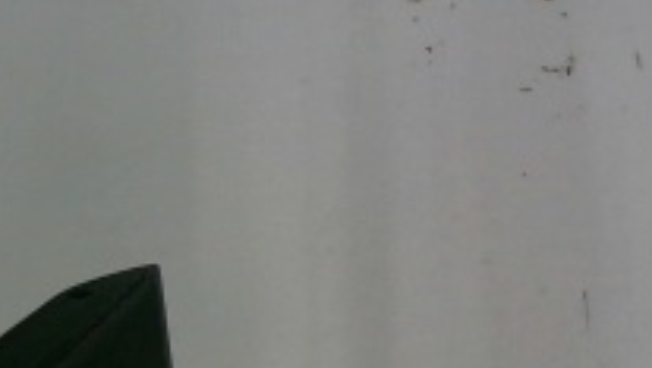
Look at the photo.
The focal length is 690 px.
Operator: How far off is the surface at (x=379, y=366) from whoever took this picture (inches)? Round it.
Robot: That's 10 inches.
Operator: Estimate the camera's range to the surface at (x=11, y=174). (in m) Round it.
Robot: It's about 0.26 meters away.
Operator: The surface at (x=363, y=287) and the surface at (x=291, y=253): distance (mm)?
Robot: It's about 29 millimeters.
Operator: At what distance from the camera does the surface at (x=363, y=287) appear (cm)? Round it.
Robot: It's about 25 centimeters away.
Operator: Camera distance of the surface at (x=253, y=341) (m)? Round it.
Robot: Roughly 0.24 meters from the viewpoint.
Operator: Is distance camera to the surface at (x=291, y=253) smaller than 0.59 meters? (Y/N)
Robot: Y
